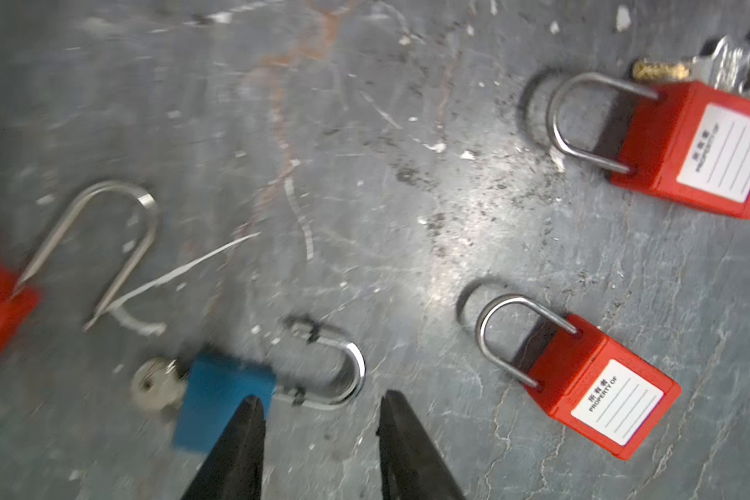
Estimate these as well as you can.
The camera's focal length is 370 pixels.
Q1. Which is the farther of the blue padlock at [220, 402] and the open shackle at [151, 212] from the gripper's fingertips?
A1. the open shackle

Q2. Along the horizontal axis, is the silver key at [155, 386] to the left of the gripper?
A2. yes

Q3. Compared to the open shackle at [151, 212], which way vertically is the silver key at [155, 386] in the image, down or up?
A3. down

